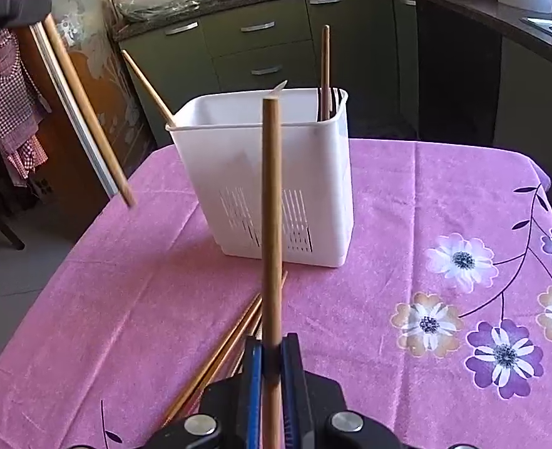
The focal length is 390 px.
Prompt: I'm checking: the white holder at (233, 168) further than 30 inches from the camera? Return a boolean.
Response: false

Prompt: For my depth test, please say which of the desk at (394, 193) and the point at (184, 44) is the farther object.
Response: the point at (184, 44)

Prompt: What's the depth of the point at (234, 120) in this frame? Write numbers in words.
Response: fourteen inches

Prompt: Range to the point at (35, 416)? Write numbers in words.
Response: eleven inches

